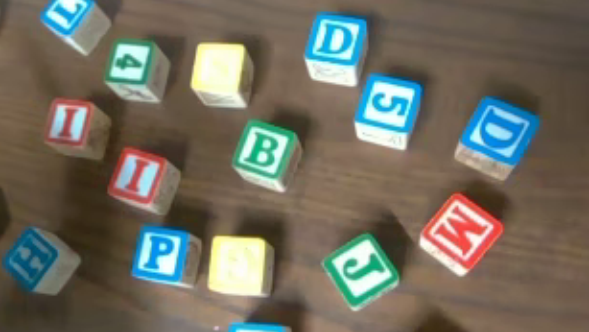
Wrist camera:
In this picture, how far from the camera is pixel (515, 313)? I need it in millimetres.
About 344mm.

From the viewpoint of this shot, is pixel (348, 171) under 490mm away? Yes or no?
Yes.

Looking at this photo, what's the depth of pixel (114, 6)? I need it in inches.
About 17.2in.

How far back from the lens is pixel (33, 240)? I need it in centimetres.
About 36.3cm.

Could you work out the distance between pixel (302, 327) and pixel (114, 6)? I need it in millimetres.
About 257mm.

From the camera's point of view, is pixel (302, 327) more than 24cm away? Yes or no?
Yes.

